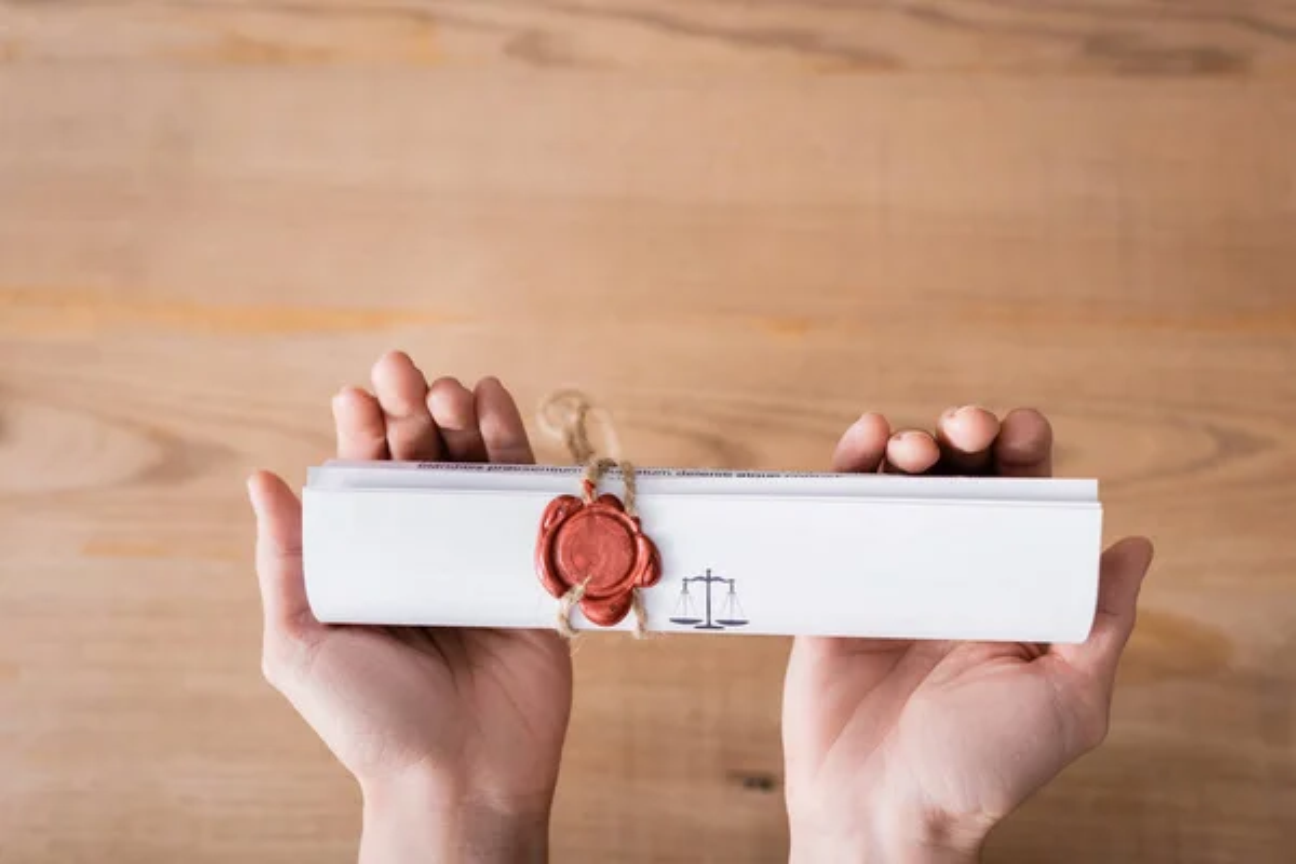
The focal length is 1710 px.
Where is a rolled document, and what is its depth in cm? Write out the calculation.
Location: (718, 554)
Opposite edges: (303, 541), (1094, 560)
Size in the image = √((1094 − 303)² + (560 − 541)²) = 791 px
Physical size ≈ 21.2 cm
Depth = focal length × physical size ÷ size in the image = 1710 × 21.2 ÷ 791 = 45.8 cm
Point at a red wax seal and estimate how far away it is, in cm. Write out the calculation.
Location: (595, 554)
Opposite edges: (554, 500), (631, 601)
Size in the image = √((631 − 554)² + (601 − 500)²) = 127 px
Physical size ≈ 3.4 cm
Depth = focal length × physical size ÷ size in the image = 1710 × 3.4 ÷ 127 = 45.8 cm
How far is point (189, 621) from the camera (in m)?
0.576
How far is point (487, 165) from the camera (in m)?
0.584
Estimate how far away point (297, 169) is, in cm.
58.6
